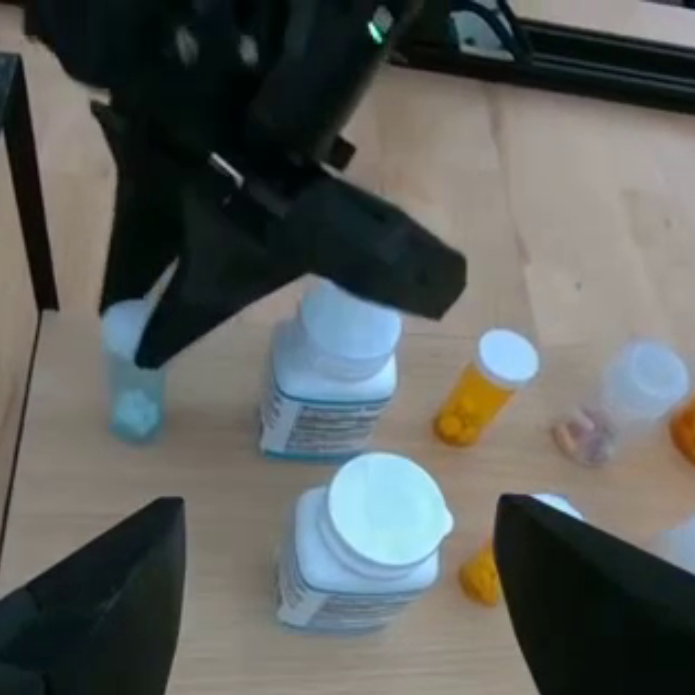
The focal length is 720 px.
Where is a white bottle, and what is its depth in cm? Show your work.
Pixel: (334, 378)
Edges: (270, 364), (395, 383)
Size in the image = √((395 - 270)² + (383 - 364)²) = 126 px
True size ≈ 4.9 cm
Depth = focal length × true size / size in the image = 720 × 4.9 / 126 = 28.0 cm
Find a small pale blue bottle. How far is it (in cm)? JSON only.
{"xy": [137, 385], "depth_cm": 28.8}
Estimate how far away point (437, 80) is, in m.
0.589
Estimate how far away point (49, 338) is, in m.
0.339
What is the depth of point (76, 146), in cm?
48.0
